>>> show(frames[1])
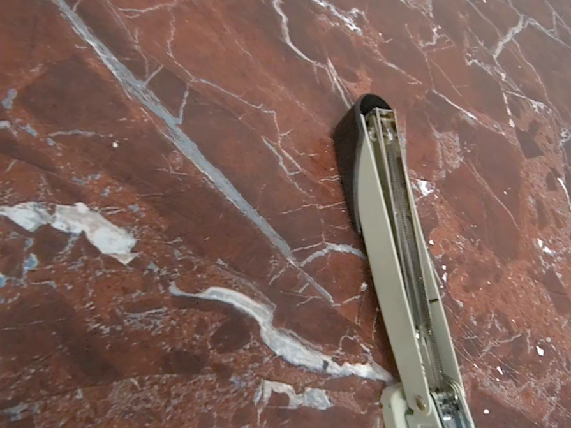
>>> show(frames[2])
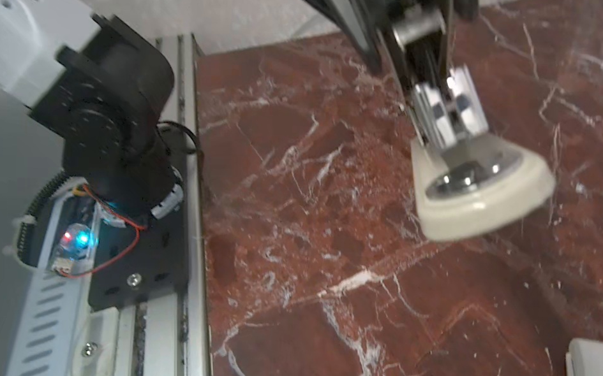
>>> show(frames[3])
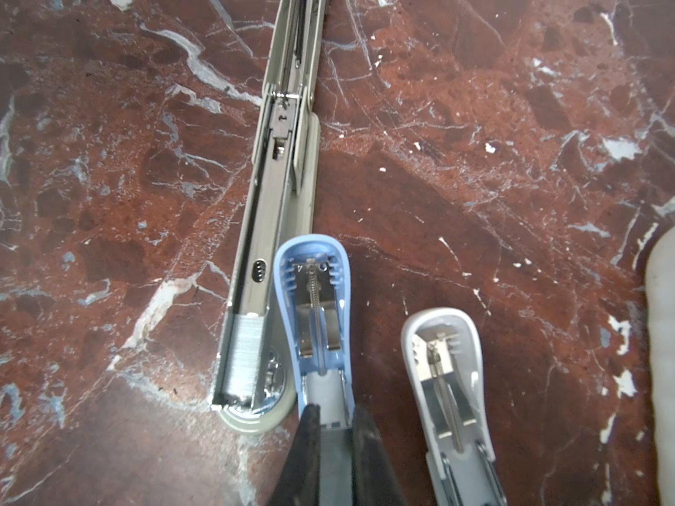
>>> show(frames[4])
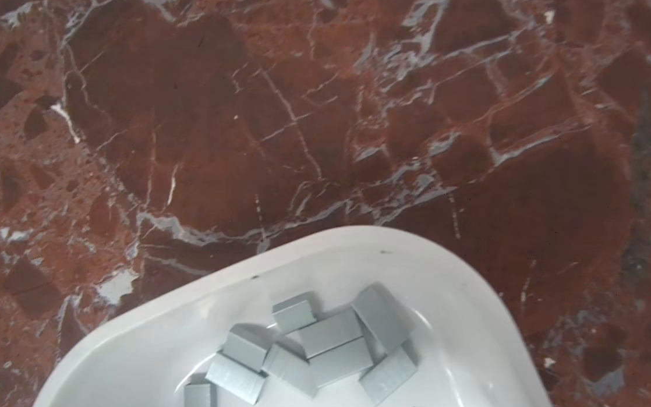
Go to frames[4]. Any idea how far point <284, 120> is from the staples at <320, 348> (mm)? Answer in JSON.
{"estimate_mm": 108}
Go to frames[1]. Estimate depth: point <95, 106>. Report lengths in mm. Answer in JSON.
{"estimate_mm": 186}
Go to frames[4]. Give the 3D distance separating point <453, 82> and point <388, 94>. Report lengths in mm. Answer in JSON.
{"estimate_mm": 33}
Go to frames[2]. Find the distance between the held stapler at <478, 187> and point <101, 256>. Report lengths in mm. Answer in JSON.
{"estimate_mm": 364}
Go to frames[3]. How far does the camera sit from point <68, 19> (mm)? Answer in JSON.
{"estimate_mm": 185}
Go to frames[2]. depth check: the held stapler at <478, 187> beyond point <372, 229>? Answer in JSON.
{"estimate": false}
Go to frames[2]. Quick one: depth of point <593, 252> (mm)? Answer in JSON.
{"estimate_mm": 327}
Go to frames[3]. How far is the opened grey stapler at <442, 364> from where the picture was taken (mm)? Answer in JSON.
{"estimate_mm": 111}
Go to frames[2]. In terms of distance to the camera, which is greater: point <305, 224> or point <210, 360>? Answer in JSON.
{"estimate": "point <305, 224>"}
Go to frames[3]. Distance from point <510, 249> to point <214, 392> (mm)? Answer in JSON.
{"estimate_mm": 152}
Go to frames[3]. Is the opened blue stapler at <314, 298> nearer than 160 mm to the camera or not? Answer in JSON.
{"estimate": true}
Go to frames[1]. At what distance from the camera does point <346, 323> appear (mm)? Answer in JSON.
{"estimate_mm": 209}
